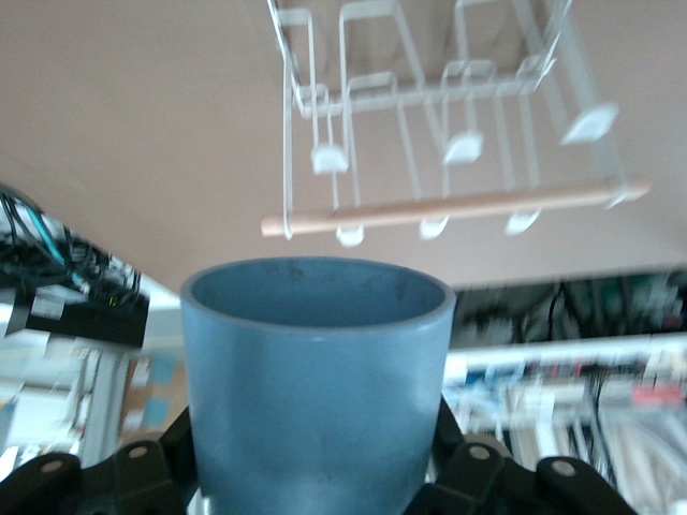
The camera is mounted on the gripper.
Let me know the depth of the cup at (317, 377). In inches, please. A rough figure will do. Approx. 3 in
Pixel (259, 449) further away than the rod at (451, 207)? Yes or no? No
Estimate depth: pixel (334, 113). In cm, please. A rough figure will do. Approx. 43 cm
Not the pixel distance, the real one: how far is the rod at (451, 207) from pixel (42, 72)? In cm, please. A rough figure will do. Approx. 37 cm
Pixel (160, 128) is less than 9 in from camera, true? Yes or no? No
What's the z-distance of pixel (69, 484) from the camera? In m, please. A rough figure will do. Approx. 0.10 m
